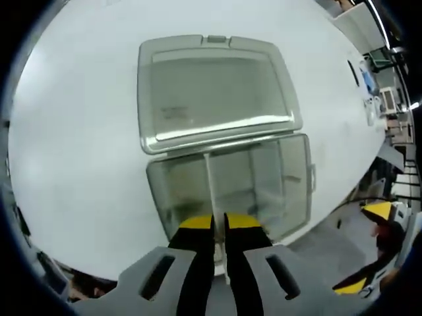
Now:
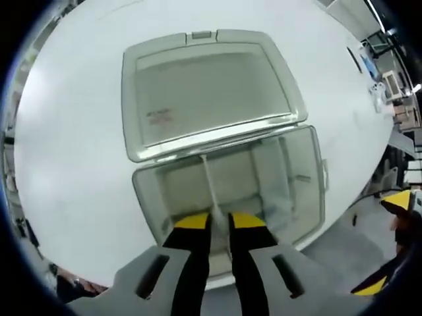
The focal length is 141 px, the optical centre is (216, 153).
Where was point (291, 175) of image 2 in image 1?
[283, 175]
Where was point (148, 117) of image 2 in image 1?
[162, 111]
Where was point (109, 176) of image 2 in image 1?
[113, 165]
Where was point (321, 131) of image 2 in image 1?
[313, 139]
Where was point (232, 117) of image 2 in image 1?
[238, 119]
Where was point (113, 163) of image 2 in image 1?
[118, 152]
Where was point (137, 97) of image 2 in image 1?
[152, 91]
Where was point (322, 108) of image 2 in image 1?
[316, 118]
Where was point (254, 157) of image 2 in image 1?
[252, 156]
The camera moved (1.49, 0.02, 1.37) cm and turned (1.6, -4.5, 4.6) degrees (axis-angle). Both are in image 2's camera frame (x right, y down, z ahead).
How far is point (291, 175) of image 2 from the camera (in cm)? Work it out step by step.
Match in image 1: (283, 175)
Lens distortion: too large to triangulate
Depth ≈ 15.0 cm
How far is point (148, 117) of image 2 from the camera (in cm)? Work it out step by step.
Match in image 1: (162, 111)
Lens distortion: too large to triangulate
Depth ≈ 10.2 cm
